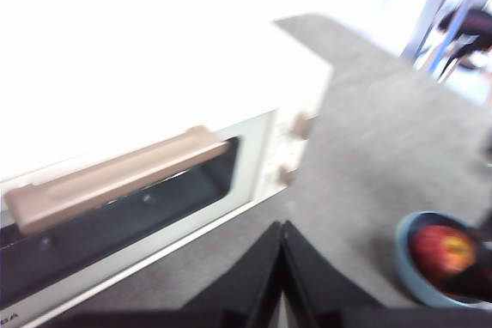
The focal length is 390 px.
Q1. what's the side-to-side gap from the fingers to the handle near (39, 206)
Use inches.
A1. 5.3 in left

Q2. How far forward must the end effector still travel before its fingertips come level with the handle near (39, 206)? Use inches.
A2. 3.1 in

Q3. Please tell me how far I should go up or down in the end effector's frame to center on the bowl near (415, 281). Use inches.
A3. 8.3 in down

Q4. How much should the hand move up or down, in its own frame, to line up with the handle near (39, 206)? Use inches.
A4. 1.2 in down

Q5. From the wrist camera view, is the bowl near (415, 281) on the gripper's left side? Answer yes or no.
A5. no

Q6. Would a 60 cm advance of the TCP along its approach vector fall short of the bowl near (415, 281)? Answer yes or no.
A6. no

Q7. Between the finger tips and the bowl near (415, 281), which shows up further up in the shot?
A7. the finger tips

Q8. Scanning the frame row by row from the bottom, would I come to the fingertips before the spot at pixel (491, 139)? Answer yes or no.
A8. yes

